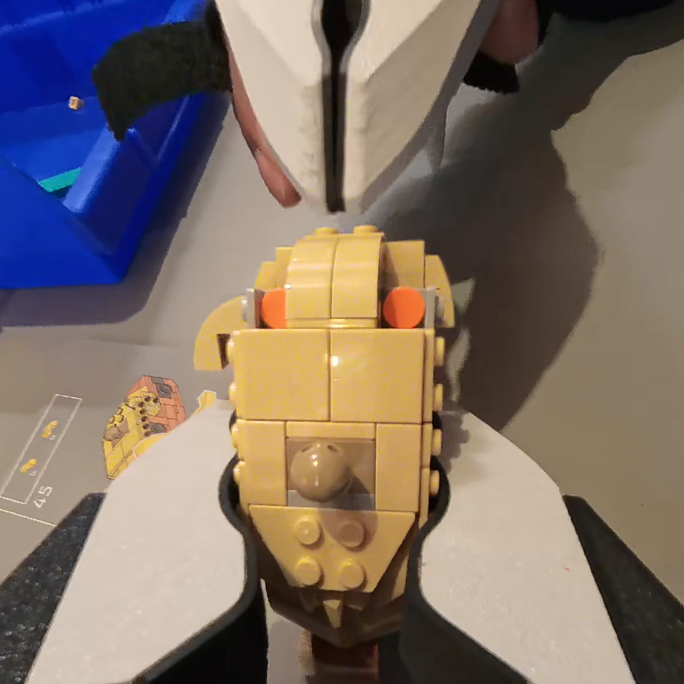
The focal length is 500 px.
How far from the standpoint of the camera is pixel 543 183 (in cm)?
25.0

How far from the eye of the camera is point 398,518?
86 millimetres

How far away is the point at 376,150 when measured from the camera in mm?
108

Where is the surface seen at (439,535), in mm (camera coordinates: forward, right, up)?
(78, 16, -33)

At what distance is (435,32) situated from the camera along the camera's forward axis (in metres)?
0.109

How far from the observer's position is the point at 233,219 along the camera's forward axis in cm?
29.5

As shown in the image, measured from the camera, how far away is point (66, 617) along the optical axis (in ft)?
0.203

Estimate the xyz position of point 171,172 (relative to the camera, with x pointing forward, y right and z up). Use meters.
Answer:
(0.331, -0.104, 0.096)

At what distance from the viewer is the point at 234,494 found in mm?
97

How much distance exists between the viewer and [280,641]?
15.3 centimetres

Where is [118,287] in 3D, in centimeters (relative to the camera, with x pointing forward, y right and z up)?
(28.7, -12.4, 2.5)

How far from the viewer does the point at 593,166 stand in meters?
0.247
